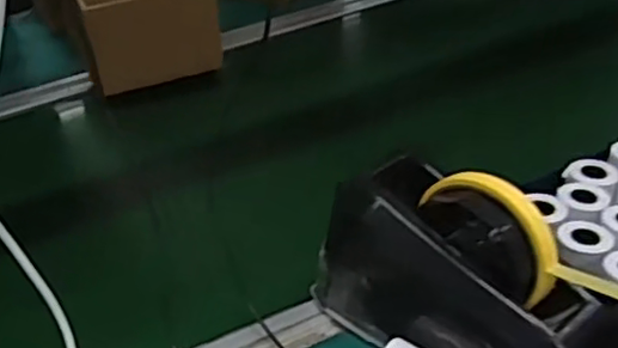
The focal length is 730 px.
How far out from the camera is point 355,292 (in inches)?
18.87

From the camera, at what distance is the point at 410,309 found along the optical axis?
0.46 meters

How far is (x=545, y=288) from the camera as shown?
419 millimetres

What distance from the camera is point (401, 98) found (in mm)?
769

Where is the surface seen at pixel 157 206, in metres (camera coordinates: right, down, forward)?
(-0.140, 0.030, 0.655)

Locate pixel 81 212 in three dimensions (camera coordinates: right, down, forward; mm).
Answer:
(-206, 34, 635)

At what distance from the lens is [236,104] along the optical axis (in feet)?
2.53

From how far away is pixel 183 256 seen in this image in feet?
2.02

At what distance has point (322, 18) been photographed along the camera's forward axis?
909mm

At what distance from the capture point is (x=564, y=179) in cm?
53.1

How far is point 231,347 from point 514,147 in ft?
1.13

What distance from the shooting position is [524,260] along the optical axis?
0.42 meters

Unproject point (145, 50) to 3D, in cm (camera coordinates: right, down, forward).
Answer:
(-16.3, -12.2, 71.1)
